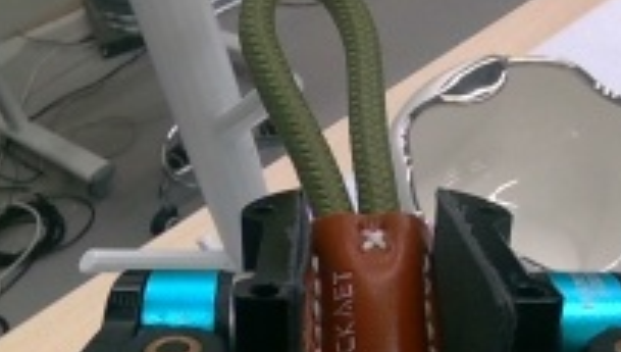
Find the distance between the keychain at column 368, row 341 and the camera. 97mm
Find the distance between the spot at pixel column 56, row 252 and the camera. 1439mm
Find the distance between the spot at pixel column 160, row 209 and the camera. 1467mm
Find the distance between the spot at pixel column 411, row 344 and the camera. 97mm
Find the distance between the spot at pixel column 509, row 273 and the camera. 82mm
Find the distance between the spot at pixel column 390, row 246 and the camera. 106mm
